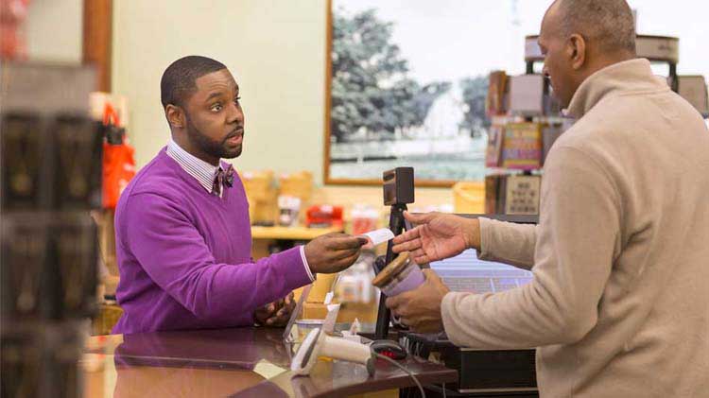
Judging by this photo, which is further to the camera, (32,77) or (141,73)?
(141,73)

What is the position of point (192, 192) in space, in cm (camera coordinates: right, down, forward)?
(-48, -2, 288)

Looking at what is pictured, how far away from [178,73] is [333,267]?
877mm

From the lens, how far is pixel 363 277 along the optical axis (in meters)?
7.75

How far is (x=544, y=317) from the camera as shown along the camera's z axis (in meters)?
1.93

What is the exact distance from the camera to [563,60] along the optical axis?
2090mm

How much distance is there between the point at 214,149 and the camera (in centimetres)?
297

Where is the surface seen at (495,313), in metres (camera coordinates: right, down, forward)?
(0.29, 0.24, 2.03)

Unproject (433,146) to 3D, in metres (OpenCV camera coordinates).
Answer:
(0.70, -0.47, 8.64)

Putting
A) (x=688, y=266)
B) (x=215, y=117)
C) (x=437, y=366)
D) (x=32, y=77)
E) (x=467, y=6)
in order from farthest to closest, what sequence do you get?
(x=467, y=6) → (x=215, y=117) → (x=437, y=366) → (x=688, y=266) → (x=32, y=77)

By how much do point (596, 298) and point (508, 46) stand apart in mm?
6890

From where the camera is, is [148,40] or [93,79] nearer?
[93,79]

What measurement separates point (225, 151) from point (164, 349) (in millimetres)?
718

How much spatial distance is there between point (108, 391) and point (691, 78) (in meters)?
4.55

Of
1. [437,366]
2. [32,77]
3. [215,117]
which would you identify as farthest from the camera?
[215,117]

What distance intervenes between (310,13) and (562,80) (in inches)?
265

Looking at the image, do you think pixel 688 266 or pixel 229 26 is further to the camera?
pixel 229 26

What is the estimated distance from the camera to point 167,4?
28.7 feet

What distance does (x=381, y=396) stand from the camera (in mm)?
2555

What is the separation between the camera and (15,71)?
89cm

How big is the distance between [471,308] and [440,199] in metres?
6.47

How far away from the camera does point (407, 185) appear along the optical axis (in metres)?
2.67

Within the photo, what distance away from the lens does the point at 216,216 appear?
9.56 ft
